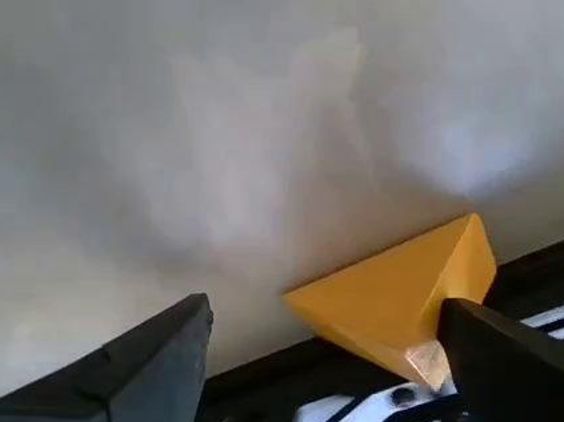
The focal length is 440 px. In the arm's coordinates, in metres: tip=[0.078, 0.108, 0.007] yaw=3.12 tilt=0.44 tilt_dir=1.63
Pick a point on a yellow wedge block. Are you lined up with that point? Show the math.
Yellow wedge block: pixel (406, 300)
Spot straight below the gripper: (325, 257)
Offset right in the picture ~ 0.019 m
Offset up in the picture ~ 0.001 m
Picture right, in the arm's axes = (cos(yaw), sin(yaw)) = (cos(3.12), sin(3.12)) = (-1.000, 0.022)
Picture up, in the arm's axes = (-sin(yaw), cos(yaw)) = (-0.022, -1.000)
Move = offset right * picture right + offset up * picture up = 0.019 * (-1.000, 0.022) + 0.001 * (-0.022, -1.000) = (-0.019, -0.001) m
Goal = tip + move = (0.078, 0.108) + (-0.019, -0.001) = (0.059, 0.107) m
Length of the move = sqrt((-0.019)**2 + (-0.001)**2) = 0.019 m
Lined up (within 0.02 m)? 0.019 < 0.02, so yes
